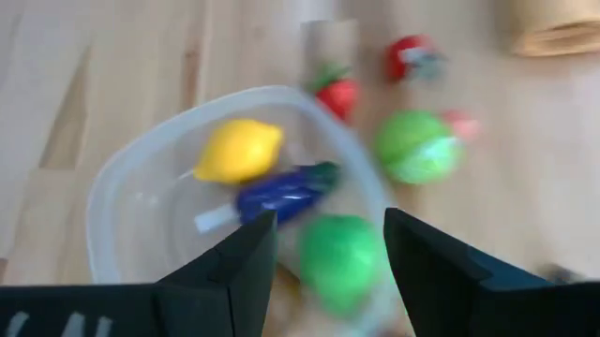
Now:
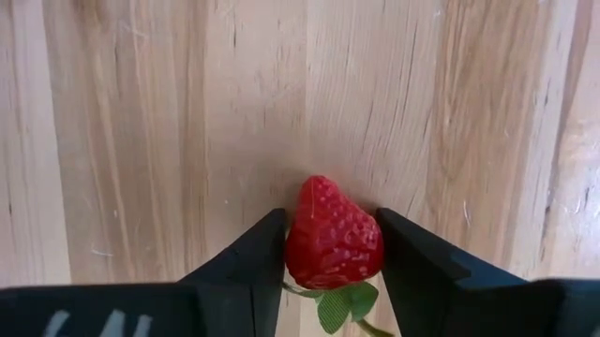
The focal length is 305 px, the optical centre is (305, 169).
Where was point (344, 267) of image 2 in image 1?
out of view
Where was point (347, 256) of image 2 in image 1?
out of view
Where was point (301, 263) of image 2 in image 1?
moved
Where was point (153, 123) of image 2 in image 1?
out of view
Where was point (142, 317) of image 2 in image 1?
on the gripper
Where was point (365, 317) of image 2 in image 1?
out of view
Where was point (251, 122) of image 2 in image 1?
out of view
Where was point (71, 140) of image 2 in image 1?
out of view
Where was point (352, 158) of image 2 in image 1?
out of view
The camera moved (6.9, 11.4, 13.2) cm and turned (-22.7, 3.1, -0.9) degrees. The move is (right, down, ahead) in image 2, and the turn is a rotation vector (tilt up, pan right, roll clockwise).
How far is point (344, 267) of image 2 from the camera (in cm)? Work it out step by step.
In image 1: out of view, so can't triangulate
Depth ≈ 8.3 cm
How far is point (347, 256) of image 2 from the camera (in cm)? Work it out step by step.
In image 1: out of view, so can't triangulate
Depth ≈ 8.2 cm
